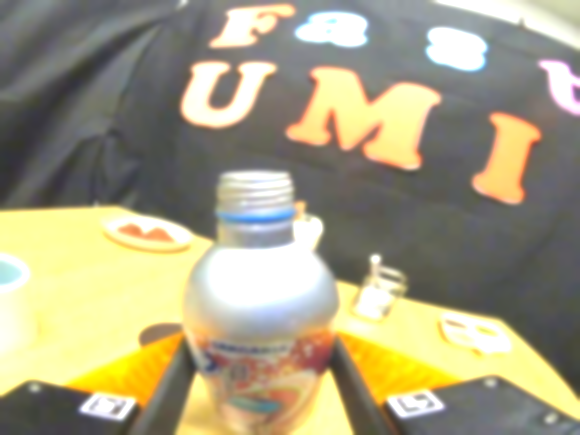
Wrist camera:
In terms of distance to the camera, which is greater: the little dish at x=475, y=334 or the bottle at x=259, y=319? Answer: Farther: the little dish
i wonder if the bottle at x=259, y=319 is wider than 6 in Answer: Nope.
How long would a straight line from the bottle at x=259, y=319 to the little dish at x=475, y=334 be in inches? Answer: Around 26 in, point to point.
